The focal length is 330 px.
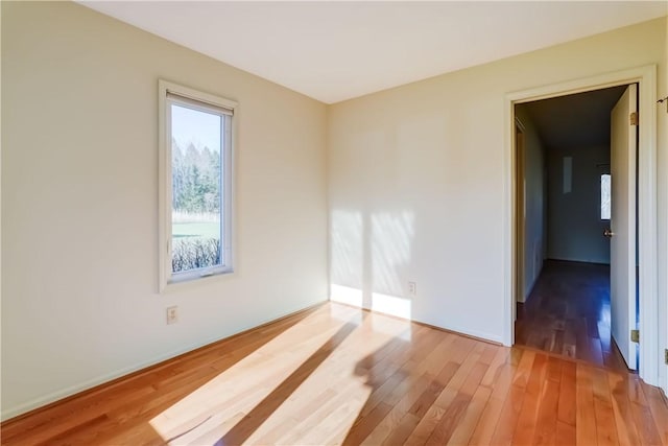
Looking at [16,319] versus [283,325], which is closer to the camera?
[16,319]

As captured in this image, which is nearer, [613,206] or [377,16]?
[377,16]

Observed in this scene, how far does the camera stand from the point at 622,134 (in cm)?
248

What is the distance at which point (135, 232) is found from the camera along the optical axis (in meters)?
2.25

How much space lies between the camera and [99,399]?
77.3 inches

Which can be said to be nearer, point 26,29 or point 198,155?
point 26,29

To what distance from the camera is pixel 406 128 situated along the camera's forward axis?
325cm

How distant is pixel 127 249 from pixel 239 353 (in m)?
1.13

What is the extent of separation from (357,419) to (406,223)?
6.35 feet

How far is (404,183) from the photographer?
3289 mm

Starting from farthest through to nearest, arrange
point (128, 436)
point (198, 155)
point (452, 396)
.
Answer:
point (198, 155) > point (452, 396) > point (128, 436)

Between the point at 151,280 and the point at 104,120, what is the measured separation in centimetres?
111

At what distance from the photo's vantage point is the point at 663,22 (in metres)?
2.09

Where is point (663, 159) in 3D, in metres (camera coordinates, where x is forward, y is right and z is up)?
(2.01, 2.03, 0.39)

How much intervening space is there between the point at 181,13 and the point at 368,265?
2730 millimetres

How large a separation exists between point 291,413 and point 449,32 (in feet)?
8.66

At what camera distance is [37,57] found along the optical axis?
1.83 m

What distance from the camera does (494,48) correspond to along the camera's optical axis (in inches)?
98.3

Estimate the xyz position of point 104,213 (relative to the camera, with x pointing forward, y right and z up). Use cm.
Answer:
(211, -148, 6)

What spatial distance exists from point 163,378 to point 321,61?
266 centimetres

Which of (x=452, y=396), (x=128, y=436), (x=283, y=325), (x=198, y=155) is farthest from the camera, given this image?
(x=283, y=325)

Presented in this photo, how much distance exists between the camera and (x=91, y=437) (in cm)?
165

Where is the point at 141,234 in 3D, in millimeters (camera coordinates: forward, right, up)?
(2287, -1348, -80)
